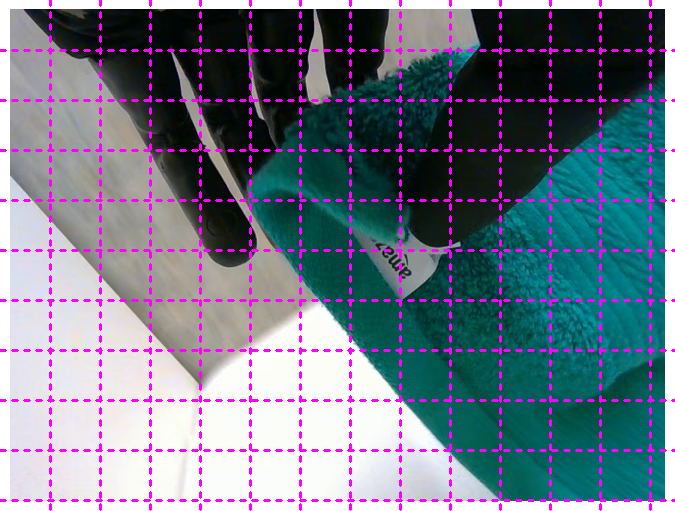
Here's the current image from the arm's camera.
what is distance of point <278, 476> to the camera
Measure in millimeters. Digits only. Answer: 454
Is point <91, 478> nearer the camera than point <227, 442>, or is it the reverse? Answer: point <91, 478>
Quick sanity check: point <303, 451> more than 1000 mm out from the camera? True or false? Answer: false
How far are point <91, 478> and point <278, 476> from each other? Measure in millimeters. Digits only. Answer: 193
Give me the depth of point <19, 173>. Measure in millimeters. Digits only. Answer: 600
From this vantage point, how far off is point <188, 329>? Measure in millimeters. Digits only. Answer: 731
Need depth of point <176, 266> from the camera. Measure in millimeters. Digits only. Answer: 696
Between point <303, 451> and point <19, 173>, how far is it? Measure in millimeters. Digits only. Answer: 580
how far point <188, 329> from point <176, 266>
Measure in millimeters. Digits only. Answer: 120
